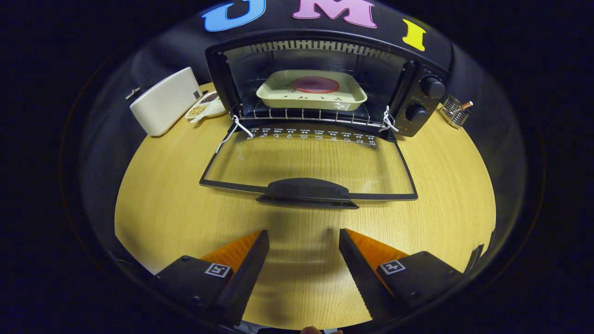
Of the pair the spot at pixel (262, 117) and the spot at pixel (330, 279), the one farther out is the spot at pixel (262, 117).
The 3D distance between the spot at pixel (382, 239) and the spot at pixel (262, 117) comes to twenty-six centimetres.
Between the spot at pixel (382, 239) and the spot at pixel (419, 176), the one lying at greater depth is the spot at pixel (419, 176).
